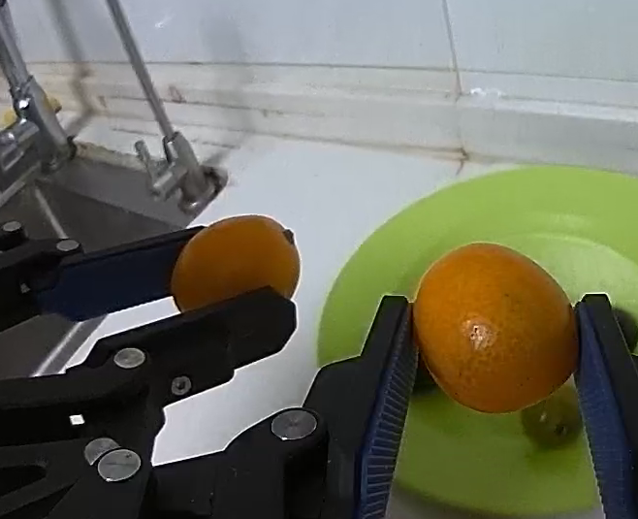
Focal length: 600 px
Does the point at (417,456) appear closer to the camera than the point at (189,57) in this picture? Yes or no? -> Yes.
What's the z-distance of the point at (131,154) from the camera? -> 59.3 centimeters.
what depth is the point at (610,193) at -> 31.5 centimeters.
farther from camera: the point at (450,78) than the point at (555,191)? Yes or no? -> Yes.
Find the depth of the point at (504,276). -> 10.9 centimeters.
